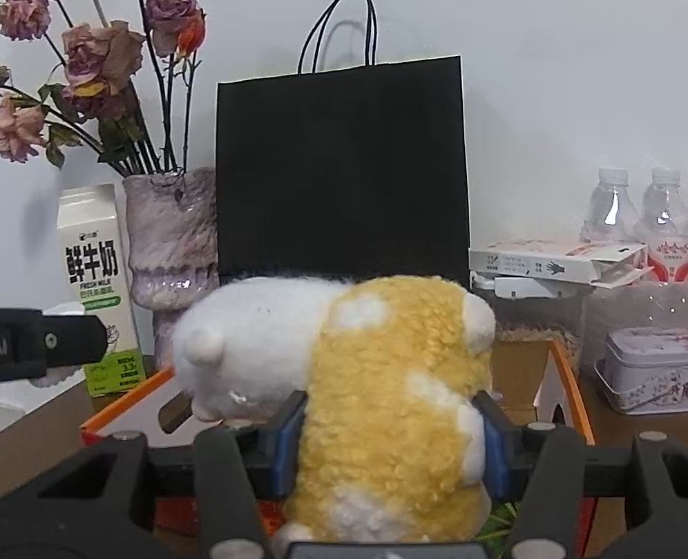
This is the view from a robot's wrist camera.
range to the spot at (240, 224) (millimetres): 501
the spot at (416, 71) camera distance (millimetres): 419
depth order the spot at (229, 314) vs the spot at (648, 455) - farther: spot at (229, 314)
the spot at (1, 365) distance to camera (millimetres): 104
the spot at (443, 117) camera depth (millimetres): 418
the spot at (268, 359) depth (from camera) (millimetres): 154
